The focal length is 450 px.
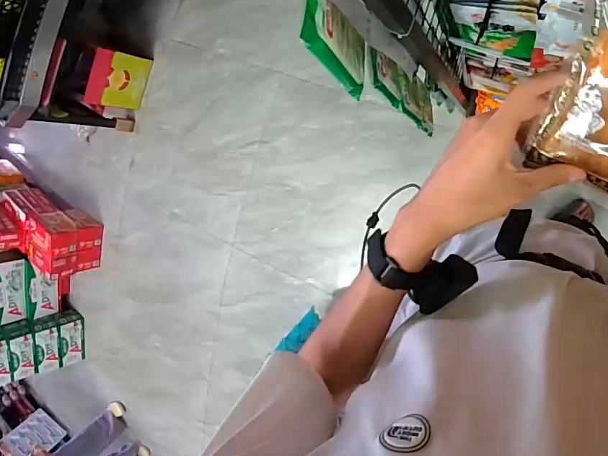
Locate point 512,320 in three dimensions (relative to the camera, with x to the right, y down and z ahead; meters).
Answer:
(0.171, 0.082, 0.340)

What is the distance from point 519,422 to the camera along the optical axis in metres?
0.230

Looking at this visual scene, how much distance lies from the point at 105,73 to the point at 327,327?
1.999m

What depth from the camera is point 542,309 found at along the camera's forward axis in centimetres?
33.2

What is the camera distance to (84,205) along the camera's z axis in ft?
8.030

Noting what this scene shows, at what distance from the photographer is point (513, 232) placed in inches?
18.80

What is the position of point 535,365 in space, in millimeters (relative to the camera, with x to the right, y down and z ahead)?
(155, 102, 271)

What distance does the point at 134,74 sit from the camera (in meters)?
2.137

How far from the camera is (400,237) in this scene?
1.246ft

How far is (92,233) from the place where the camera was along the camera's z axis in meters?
2.410

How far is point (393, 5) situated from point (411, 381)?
1.404ft

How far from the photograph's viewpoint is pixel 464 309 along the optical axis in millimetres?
387

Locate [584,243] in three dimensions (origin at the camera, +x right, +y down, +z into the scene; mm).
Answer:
(333, 25, 458)

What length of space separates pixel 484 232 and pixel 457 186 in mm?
226

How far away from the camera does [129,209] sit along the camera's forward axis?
2317 mm
